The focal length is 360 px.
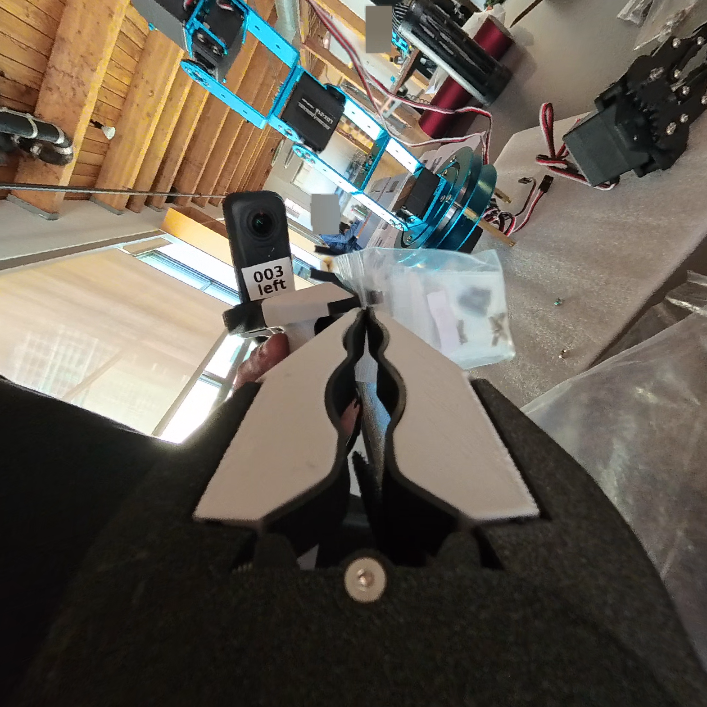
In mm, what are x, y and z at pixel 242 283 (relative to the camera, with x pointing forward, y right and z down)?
(284, -85, -55)

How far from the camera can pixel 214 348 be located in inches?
120.48

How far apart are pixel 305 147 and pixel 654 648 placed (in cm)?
32.9

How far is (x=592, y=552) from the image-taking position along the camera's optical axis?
0.187 feet

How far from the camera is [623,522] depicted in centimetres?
6.1

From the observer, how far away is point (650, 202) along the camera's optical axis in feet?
0.668

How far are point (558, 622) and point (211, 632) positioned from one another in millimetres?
45

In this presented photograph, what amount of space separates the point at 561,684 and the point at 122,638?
0.177 ft

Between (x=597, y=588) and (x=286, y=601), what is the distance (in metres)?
0.046

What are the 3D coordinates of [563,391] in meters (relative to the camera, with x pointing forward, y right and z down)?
(0.201, 0.120, 0.021)

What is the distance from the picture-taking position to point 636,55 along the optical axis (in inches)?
11.17

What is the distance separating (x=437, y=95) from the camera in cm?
70.2

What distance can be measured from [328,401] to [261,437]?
1.8 cm

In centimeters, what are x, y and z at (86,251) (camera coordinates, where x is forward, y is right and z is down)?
(317.1, -225.1, -86.9)

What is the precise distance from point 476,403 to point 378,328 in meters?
0.044

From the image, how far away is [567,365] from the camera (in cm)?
20.6

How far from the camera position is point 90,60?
113.60 inches

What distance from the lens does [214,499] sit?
0.068 meters
